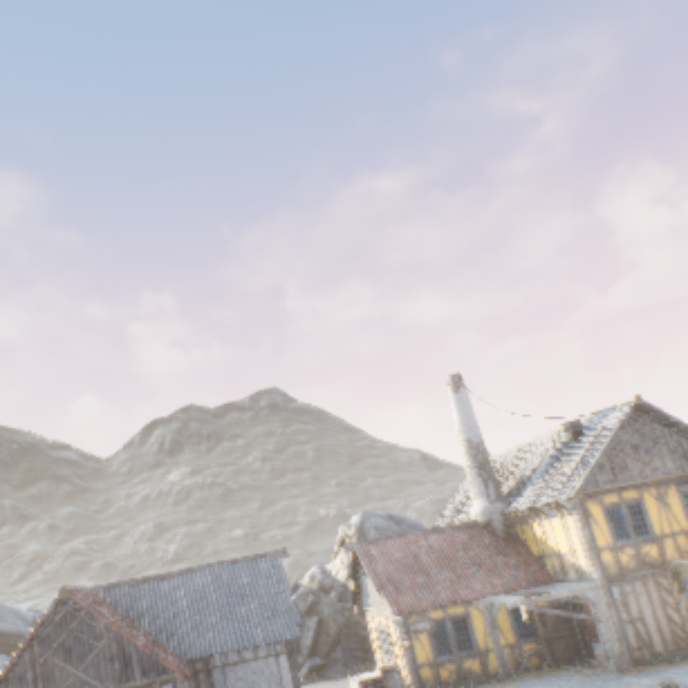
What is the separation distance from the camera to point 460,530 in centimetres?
3081

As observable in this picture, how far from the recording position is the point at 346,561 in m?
36.6

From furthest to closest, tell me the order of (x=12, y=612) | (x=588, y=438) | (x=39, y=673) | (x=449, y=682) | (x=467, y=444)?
(x=12, y=612) > (x=467, y=444) > (x=588, y=438) > (x=449, y=682) > (x=39, y=673)

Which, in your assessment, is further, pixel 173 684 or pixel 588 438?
pixel 588 438

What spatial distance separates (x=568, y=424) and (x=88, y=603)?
1970cm

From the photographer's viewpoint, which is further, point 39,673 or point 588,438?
point 588,438

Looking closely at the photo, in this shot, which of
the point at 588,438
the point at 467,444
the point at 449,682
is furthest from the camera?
the point at 467,444

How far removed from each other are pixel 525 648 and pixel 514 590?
2218 millimetres

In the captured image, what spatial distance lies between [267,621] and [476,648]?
8.08m

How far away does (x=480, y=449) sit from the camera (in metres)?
32.1

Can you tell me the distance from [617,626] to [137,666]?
16484 mm

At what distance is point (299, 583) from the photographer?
3711 centimetres

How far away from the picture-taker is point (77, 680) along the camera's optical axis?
1831 cm

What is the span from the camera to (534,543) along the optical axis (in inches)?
1174

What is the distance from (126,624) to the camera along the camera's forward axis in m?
20.9

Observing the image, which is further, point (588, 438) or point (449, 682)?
point (588, 438)

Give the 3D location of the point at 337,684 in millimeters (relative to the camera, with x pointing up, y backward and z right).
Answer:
(-15388, -31240, -456)

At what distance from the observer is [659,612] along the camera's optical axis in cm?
2642

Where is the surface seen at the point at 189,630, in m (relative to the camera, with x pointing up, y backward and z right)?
(-10.47, -24.48, -5.63)

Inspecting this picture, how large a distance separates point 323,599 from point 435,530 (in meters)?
8.79

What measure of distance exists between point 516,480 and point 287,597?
1163 centimetres

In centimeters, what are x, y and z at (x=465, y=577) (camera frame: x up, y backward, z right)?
(-936, -2870, 449)

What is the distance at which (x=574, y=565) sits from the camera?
89.7 feet
